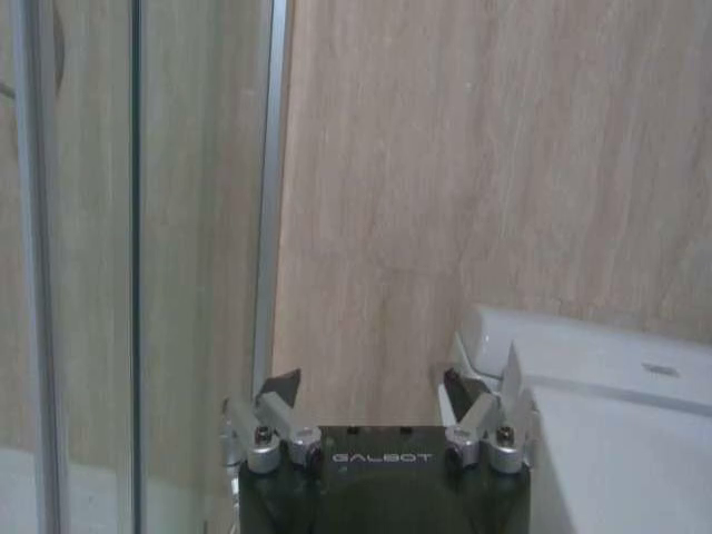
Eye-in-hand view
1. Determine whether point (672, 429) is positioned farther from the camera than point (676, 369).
Nope.
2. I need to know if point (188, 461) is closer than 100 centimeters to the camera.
Yep.
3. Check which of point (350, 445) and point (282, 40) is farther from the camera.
Point (282, 40).
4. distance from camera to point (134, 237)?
Roughly 35.9 centimeters.
